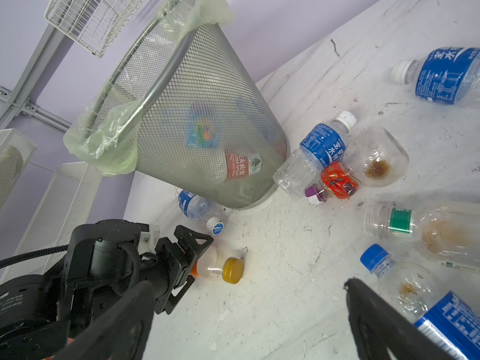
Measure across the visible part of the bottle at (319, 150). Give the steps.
True span ≈ 16.2 cm
Endpoints: (284, 191), (352, 114)
Span in pixels = √((352 - 284)² + (191 - 114)²) = 103 px
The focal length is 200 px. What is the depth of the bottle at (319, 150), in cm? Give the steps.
Distance = focal length × true span / span in pixels = 200 × 16.2 / 103 = 31.5 cm
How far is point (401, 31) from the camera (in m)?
0.39
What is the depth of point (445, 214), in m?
0.21
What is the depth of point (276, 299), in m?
0.33
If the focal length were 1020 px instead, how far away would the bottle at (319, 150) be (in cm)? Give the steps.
Distance = focal length × true span / span in pixels = 1020 × 16.2 / 103 = 160.4 cm
